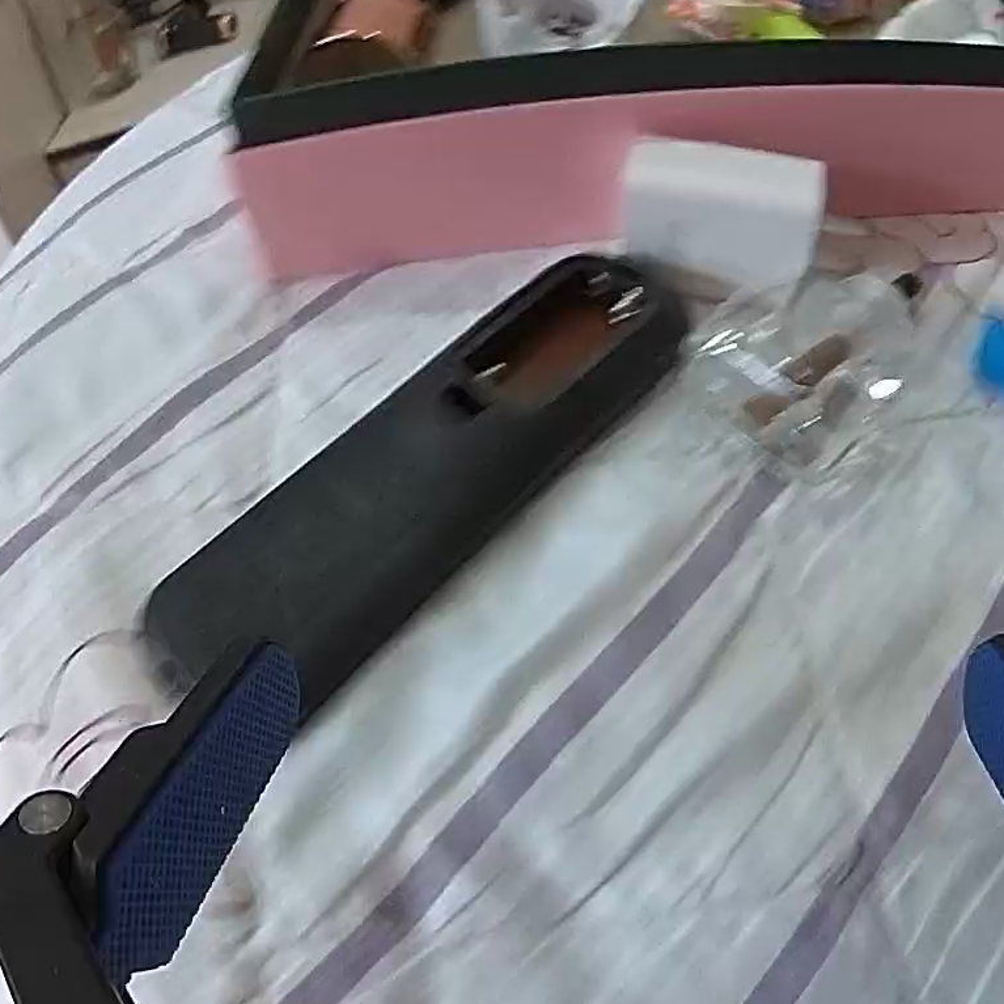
Q1. gripper aperture needed for the white block at x=725, y=217 in centimetres?
A1. 5 centimeters

Q2. Give me the depth of the white block at x=725, y=217. I need it in centimetres.
A2. 19 centimeters

